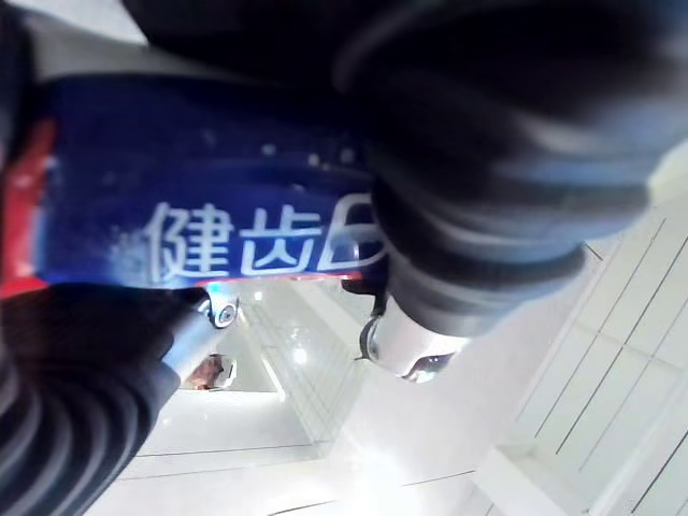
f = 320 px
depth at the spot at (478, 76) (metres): 0.06
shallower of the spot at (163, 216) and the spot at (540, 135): spot at (540, 135)
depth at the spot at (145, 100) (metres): 0.10
